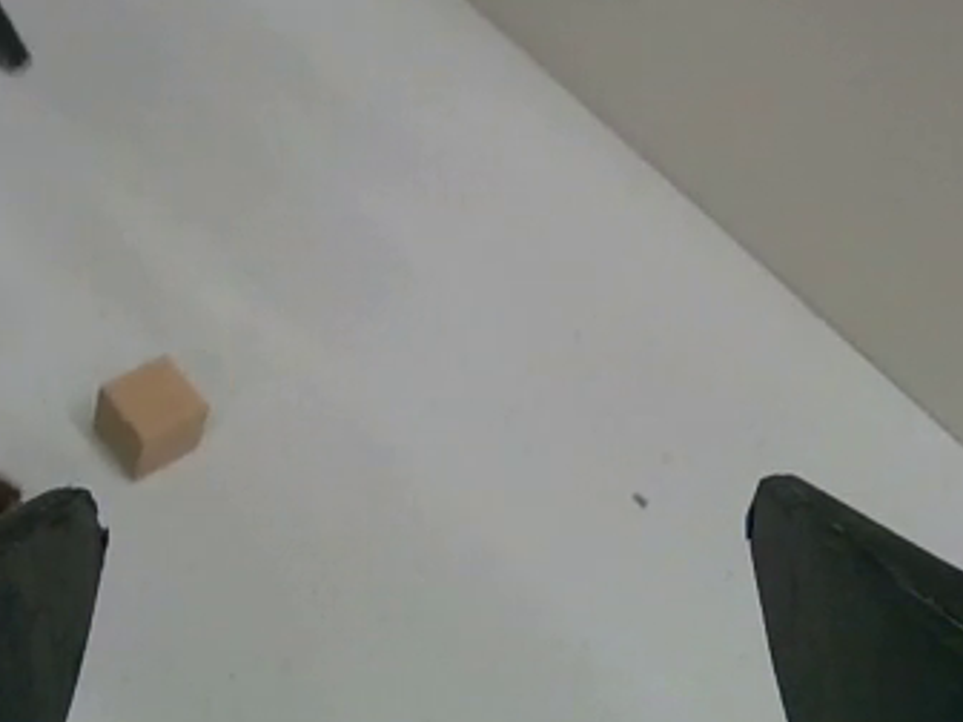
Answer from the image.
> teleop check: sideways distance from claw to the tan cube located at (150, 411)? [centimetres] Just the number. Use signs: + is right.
-11.1
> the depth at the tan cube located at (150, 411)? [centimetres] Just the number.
42.2
